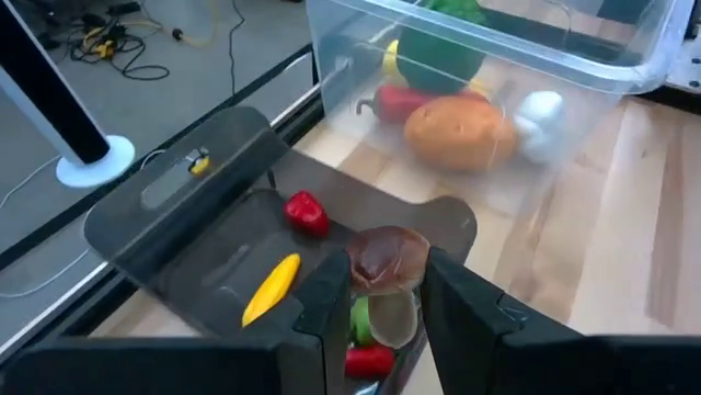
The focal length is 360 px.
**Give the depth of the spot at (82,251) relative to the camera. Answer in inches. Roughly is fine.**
approx. 48 in

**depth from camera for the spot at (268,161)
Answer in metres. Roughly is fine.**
approx. 0.29 m

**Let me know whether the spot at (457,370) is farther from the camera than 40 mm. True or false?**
true

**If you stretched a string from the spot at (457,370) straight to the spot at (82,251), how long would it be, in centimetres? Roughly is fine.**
approx. 151 cm

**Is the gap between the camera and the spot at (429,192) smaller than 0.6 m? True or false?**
true

